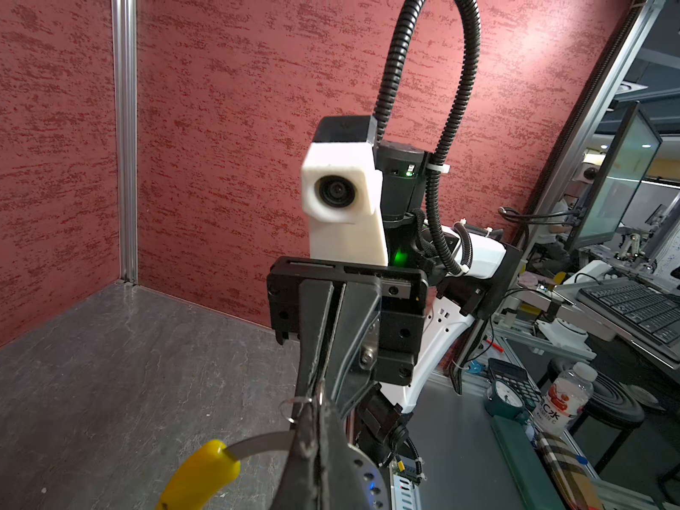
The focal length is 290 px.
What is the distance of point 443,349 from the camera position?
19.47 inches

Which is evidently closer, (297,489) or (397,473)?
(297,489)

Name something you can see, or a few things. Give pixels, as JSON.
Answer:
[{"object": "yellow sleeve", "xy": [201, 477]}]

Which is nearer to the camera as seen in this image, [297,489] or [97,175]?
[297,489]

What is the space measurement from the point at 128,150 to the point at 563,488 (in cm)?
121.8

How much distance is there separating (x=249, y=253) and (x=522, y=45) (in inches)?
30.16

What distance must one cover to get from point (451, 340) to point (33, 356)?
2.627 ft

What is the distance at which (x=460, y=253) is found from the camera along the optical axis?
1.206 feet

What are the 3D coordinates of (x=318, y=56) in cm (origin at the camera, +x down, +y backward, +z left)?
(-41.0, -62.9, 5.0)

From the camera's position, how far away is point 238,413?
0.567 meters

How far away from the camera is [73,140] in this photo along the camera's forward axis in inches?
22.83

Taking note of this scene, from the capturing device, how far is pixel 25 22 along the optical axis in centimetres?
44.5

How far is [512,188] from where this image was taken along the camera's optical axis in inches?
27.49

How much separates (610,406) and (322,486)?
1658 mm

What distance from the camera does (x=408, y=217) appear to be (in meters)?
0.257

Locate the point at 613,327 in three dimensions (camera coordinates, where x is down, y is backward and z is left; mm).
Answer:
(110, -504, -443)

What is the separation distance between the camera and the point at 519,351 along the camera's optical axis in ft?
4.588

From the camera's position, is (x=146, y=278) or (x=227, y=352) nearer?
(x=227, y=352)
